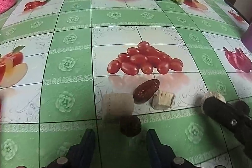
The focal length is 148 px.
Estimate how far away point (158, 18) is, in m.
0.229
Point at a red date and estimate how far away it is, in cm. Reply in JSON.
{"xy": [146, 88], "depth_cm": 13.8}
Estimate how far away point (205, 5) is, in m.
0.308
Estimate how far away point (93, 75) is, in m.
0.157
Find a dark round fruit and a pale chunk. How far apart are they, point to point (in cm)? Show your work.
Dark round fruit: at (130, 125), depth: about 12.6 cm
Pale chunk: at (163, 99), depth: about 12.8 cm
Gap in the image plane: about 3.7 cm
Depth gap = 12.8 - 12.6 = 0.2 cm
Straight-line distance = sqrt(gap in the image plane^2 + depth gap^2) = sqrt(3.7^2 + 0.2^2) = 3.7 cm
